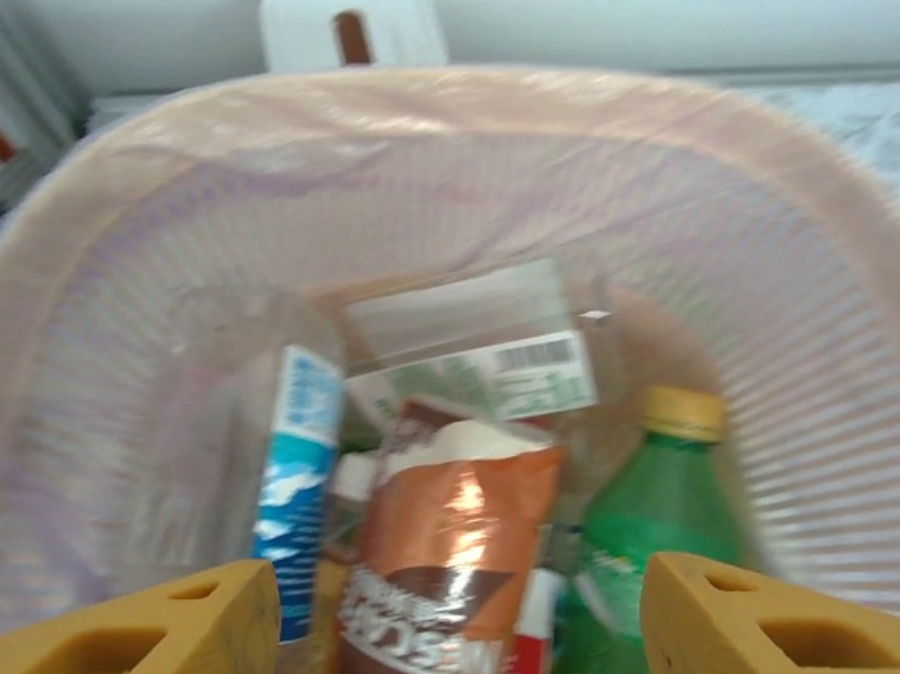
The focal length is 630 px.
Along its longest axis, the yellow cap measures 2.9 centimetres.
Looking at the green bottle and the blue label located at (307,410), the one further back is the green bottle.
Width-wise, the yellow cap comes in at 1.8 centimetres.
